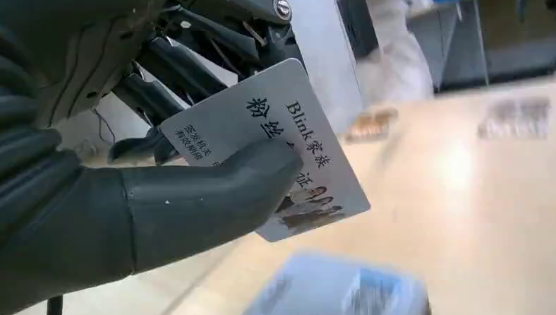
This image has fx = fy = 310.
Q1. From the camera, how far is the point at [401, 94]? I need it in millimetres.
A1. Roughly 726 millimetres from the viewpoint.

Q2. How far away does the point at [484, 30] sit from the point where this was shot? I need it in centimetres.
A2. Approximately 216 centimetres.

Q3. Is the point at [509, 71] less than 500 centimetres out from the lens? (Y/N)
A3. Y

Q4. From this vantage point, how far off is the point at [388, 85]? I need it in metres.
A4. Approximately 0.73 metres.

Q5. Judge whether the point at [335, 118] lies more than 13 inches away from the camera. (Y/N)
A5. Y

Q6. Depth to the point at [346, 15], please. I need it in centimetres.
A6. Depth: 30 centimetres.

